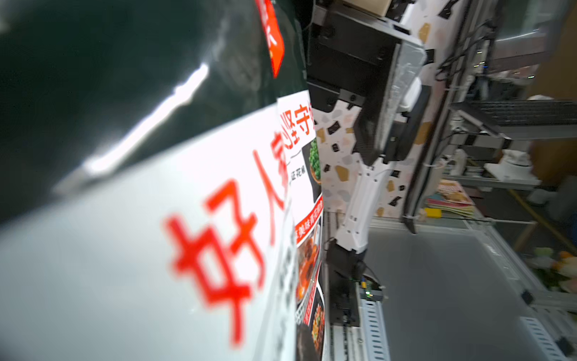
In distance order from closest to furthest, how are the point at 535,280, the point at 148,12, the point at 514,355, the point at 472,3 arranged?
the point at 148,12 → the point at 514,355 → the point at 472,3 → the point at 535,280

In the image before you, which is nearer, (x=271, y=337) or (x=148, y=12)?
(x=148, y=12)

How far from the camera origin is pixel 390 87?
15.5 centimetres

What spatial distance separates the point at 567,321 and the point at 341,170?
0.656m

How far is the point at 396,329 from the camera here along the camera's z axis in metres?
0.519

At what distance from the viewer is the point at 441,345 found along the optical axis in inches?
19.31

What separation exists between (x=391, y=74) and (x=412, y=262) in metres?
0.673

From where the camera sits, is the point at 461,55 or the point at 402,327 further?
the point at 461,55

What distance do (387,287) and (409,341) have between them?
0.426 feet

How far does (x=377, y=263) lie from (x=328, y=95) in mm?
606

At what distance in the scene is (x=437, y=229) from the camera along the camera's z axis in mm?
816

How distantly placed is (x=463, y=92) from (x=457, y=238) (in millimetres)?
435

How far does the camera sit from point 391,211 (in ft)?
2.800

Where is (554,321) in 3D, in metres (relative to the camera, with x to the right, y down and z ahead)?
(0.636, 0.314, 0.539)

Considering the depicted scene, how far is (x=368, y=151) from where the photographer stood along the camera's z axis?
0.158 metres

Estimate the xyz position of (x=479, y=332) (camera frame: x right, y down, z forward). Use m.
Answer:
(0.436, 0.324, 0.517)

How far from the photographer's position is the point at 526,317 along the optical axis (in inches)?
21.66

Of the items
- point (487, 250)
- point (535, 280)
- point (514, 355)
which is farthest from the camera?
point (487, 250)

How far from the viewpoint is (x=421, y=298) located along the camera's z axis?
1.926 feet

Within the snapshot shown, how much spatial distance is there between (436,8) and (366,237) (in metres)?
0.548

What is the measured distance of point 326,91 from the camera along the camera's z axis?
200 mm

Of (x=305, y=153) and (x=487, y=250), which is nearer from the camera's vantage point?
(x=305, y=153)

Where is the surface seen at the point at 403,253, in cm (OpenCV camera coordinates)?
(35.3, 21.1, 71.4)
